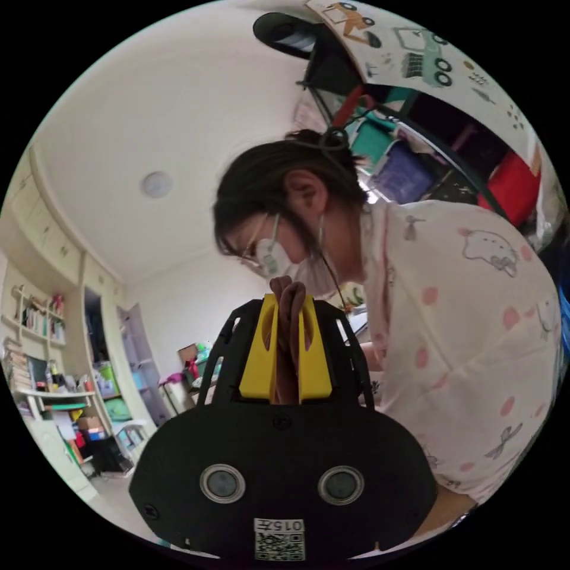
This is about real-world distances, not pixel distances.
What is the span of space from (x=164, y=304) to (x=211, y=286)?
93.2 centimetres

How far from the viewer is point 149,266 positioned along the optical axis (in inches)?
97.03

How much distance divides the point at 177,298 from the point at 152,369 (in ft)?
4.242

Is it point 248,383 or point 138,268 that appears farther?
point 138,268

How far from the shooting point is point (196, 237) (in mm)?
2710

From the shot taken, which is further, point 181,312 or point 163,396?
point 181,312

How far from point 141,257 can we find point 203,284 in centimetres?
126.7

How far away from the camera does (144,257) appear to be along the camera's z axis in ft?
7.334

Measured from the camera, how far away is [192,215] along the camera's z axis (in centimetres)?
224.4

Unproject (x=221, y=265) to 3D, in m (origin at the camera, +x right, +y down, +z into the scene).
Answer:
(-1.315, -0.518, 3.135)

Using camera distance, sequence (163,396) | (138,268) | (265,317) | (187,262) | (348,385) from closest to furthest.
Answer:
(348,385) → (265,317) → (163,396) → (138,268) → (187,262)

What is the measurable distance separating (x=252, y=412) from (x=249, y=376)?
0.064ft

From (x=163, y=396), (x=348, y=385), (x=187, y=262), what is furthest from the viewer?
(x=187, y=262)

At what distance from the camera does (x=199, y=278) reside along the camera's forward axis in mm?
2902

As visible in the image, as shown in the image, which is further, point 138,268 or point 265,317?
point 138,268

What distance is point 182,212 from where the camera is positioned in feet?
6.824

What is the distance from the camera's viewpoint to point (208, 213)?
7.837 ft

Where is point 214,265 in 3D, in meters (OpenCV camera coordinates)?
(-1.453, -0.505, 3.095)

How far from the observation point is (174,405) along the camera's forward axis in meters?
1.627

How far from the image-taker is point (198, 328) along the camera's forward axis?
8.354 ft

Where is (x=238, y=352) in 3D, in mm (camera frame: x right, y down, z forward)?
(-24, 30, 76)

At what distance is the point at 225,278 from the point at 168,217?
1.502 meters

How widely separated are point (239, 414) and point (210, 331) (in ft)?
9.591
